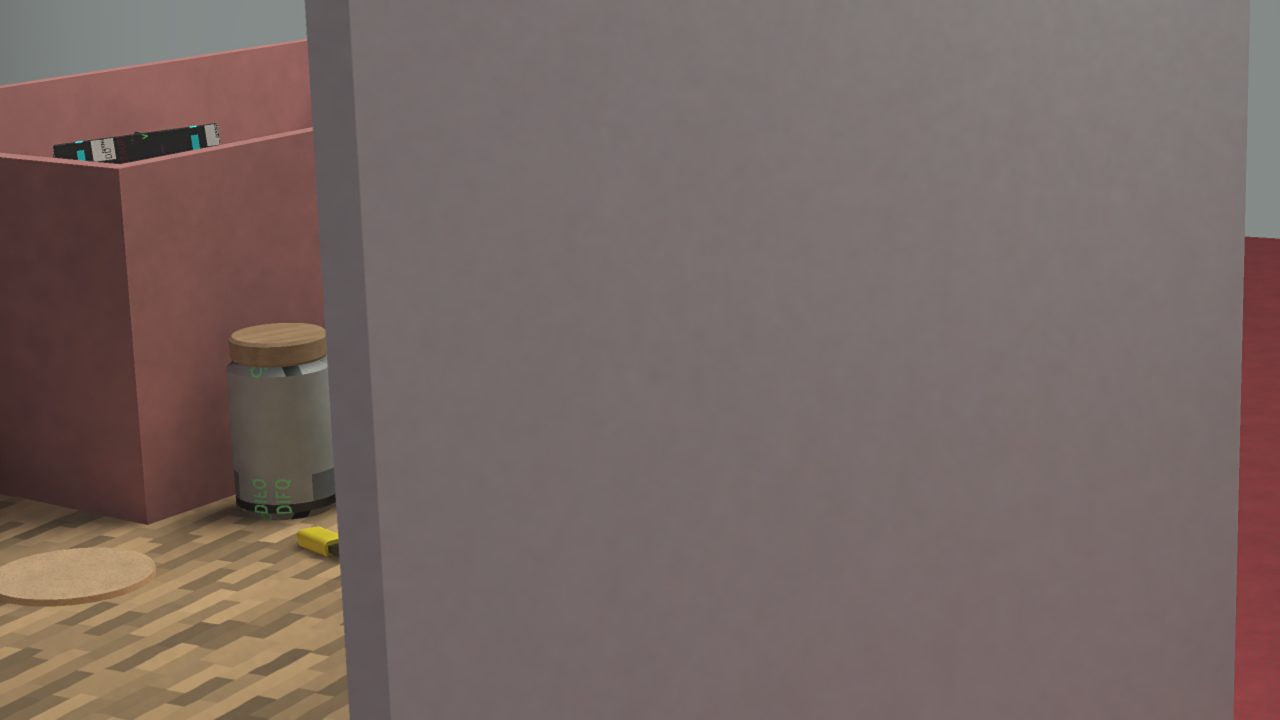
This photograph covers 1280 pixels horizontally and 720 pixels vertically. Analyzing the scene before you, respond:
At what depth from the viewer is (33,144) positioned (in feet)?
6.345

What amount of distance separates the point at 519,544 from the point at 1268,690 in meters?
2.224

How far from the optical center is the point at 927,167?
1.450m

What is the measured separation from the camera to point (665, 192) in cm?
116.9

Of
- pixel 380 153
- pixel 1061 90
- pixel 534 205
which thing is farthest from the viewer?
pixel 1061 90

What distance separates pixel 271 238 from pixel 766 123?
0.457 meters

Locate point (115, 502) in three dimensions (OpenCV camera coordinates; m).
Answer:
(-0.323, 0.088, 1.558)

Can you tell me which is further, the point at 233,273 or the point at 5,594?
the point at 233,273

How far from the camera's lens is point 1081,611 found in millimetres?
1771

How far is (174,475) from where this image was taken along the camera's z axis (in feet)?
5.111

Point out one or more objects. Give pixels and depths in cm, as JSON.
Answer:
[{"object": "coaster", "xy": [74, 576], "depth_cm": 143.6}, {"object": "USB stick", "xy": [319, 541], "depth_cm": 146.9}]

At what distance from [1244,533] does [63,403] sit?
251.2 centimetres

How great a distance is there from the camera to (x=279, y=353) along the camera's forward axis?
4.980 ft

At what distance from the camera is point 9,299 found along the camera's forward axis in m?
1.578

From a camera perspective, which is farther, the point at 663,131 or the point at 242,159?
the point at 242,159

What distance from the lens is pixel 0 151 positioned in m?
1.909

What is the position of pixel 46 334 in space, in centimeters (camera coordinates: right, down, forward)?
(-36.7, -1.6, 156.3)

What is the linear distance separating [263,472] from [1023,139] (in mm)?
516
